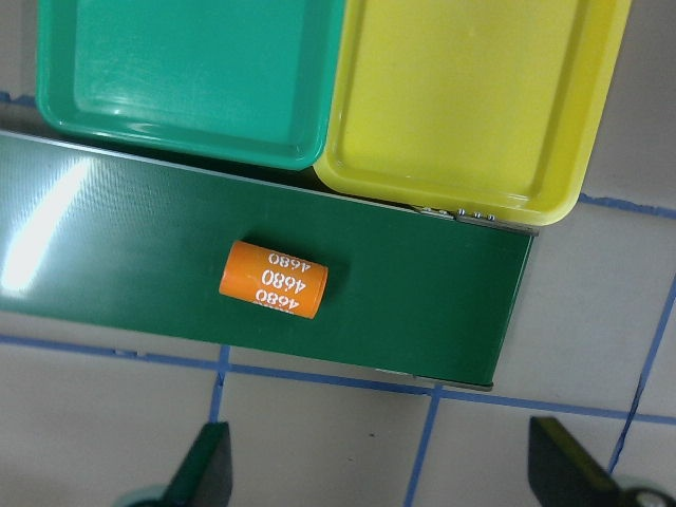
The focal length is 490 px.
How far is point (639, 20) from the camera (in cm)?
46.7
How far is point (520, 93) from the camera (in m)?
0.475
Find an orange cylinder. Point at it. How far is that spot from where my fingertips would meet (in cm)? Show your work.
Where the fingertips would meet: pixel (376, 430), depth ≈ 16.0 cm
Orange cylinder: pixel (270, 279), depth ≈ 40.1 cm
Ahead = object depth - fingertip depth = 40.1 - 16.0 = 24.1 cm
Right of the fingertips ≈ -6.8 cm
Down from the fingertips ≈ -3.7 cm
Total distance = √(ahead² + right² + down²) = √(24.1² + (-6.8)² + (-3.7)²) = 25.3 cm
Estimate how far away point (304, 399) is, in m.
0.535
